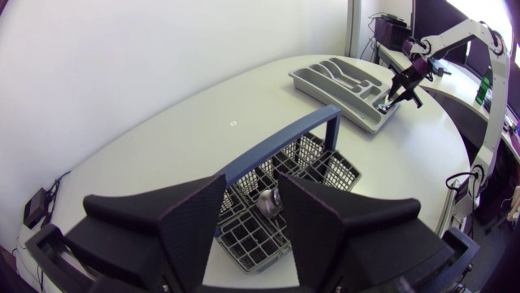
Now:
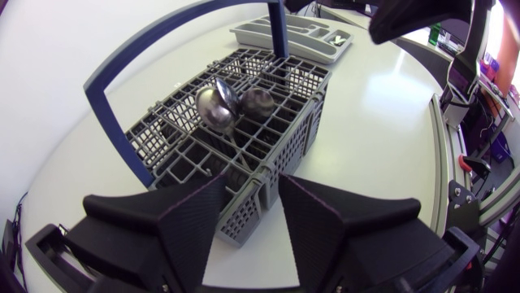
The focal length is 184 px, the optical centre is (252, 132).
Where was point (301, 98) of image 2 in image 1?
hidden
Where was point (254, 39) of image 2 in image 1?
[310, 90]
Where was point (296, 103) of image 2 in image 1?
hidden
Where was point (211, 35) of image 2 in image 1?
[271, 68]
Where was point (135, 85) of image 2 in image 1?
[193, 109]
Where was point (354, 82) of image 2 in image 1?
[386, 157]
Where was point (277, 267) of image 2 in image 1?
out of view
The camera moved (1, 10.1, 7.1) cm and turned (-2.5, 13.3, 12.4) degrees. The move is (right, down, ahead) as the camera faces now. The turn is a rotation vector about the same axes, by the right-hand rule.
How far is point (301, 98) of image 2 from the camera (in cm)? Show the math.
In image 1: hidden, so can't triangulate
Estimated depth ~ 18.2 cm
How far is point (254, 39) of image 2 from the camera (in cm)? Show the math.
In image 1: (310, 90)
Lens distortion: too large to triangulate
Estimated depth ~ 52.0 cm
